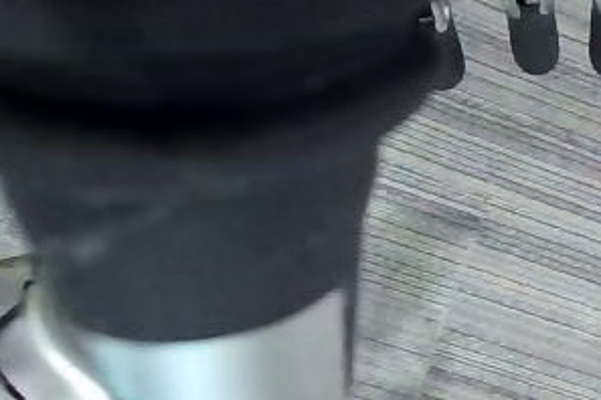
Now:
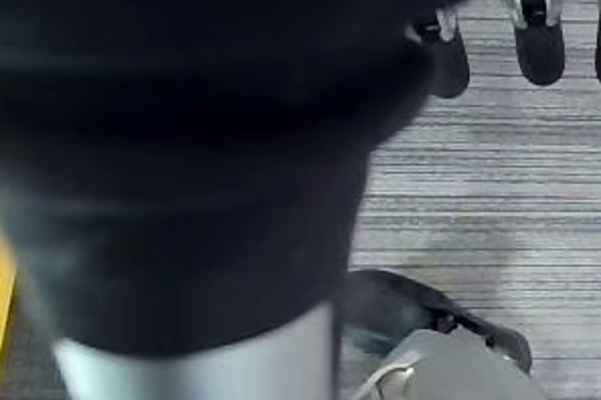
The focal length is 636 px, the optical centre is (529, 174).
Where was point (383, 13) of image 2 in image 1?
on the gripper
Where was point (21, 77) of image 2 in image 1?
on the gripper
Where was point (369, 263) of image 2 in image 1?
hidden
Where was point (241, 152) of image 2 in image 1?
on the gripper
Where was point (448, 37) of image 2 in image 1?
on the gripper
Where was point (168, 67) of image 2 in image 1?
on the gripper
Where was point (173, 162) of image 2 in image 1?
on the gripper
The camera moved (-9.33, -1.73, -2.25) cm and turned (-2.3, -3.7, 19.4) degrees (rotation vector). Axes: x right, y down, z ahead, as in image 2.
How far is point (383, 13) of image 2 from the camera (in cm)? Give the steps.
Match in image 1: it moves with the camera, so can't triangulate
Depth by eye ≈ 5.9 cm
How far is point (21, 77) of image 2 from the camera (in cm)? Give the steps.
Match in image 1: it moves with the camera, so can't triangulate
Depth by eye ≈ 4.9 cm
